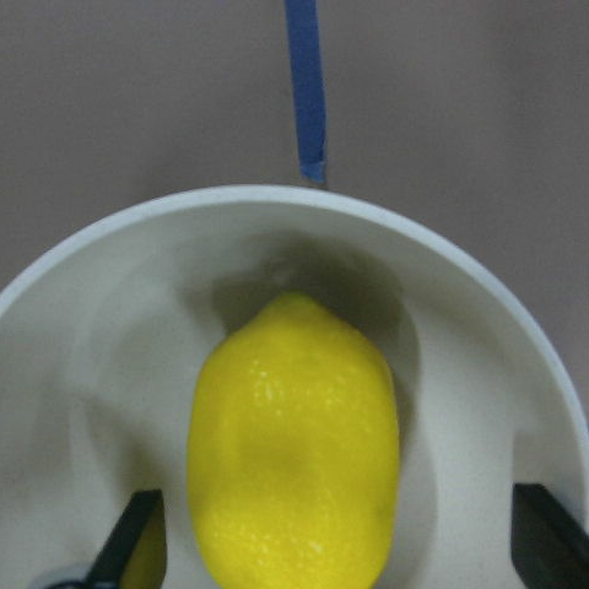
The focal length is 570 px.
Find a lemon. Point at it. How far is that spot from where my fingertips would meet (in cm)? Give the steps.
Where the fingertips would meet: pixel (334, 500), depth ≈ 16.0 cm
Lemon: pixel (293, 465), depth ≈ 13.7 cm
Ahead = object depth − fingertip depth = 13.7 − 16.0 = -2.3 cm
Right of the fingertips ≈ -1.1 cm
Down from the fingertips ≈ -1.6 cm
Total distance = √(ahead² + right² + down²) = √((-2.3)² + (-1.1)² + (-1.6)²) = 3.0 cm
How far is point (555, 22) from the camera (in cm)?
18.1
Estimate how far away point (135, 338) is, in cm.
18.1
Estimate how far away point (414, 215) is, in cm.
18.9
